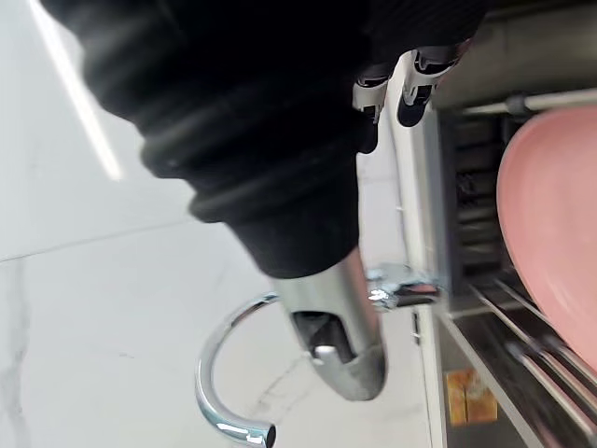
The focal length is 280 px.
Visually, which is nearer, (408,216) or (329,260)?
(329,260)

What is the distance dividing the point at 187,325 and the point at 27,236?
0.293 m

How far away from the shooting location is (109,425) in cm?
53.9

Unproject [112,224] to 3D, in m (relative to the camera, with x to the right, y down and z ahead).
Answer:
(-0.291, -0.018, 0.456)

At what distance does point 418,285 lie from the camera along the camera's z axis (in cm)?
43.6

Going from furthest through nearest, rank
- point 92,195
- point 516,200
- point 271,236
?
point 92,195, point 516,200, point 271,236

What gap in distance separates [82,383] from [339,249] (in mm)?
658

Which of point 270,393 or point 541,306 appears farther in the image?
point 270,393

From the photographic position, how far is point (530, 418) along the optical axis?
249 millimetres

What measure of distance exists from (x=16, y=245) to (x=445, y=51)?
24.34 inches

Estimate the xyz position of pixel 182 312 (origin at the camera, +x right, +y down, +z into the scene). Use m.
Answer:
(-0.195, 0.136, 0.500)

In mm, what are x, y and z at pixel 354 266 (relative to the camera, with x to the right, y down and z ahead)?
(15, 7, 66)

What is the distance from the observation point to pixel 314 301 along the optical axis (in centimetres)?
6.7

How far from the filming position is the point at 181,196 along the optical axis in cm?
45.3

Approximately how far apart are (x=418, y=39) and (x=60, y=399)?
742 millimetres

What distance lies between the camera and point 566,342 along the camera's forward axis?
24.2cm

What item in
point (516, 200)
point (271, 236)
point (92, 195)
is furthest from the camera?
point (92, 195)

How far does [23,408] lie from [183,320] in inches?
14.18

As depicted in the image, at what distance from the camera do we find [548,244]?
0.800 ft

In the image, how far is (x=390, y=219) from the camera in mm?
477

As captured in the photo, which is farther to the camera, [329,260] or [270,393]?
[270,393]

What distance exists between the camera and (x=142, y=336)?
1.652 feet

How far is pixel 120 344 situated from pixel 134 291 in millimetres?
107
